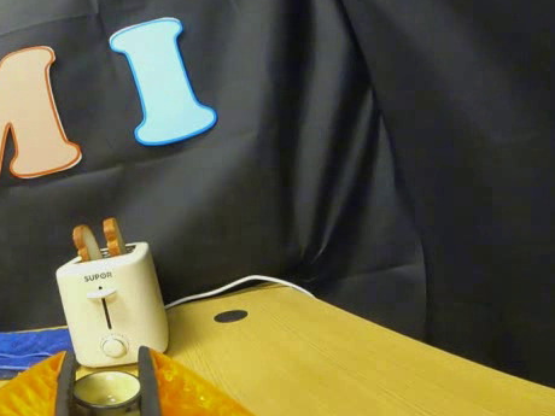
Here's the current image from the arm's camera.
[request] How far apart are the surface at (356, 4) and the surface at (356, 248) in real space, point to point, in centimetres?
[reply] 59.8 centimetres
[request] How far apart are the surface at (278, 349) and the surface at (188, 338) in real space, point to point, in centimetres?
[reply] 16.3 centimetres
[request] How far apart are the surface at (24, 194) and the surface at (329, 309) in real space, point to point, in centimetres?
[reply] 65.3 centimetres
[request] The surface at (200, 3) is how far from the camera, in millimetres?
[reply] 821 millimetres
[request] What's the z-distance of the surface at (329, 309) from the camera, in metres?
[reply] 0.602 metres
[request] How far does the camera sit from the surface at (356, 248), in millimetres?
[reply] 824 millimetres
